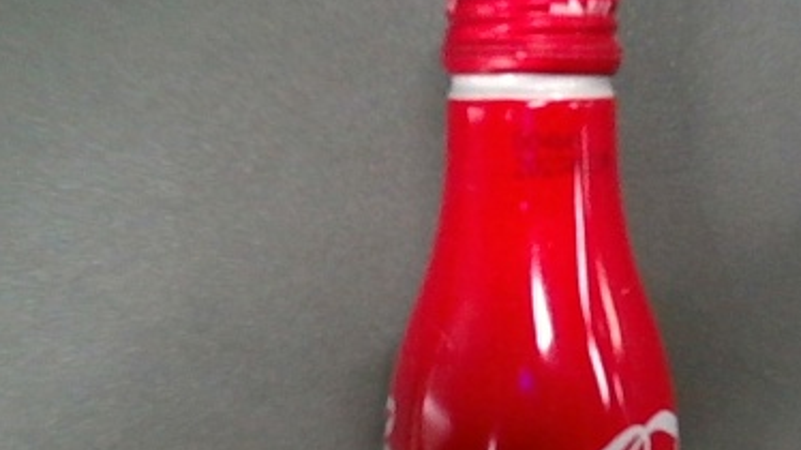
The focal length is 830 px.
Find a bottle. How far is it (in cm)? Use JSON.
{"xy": [530, 429], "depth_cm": 12.0}
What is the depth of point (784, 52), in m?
0.151
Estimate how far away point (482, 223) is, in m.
0.123
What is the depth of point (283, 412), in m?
0.169
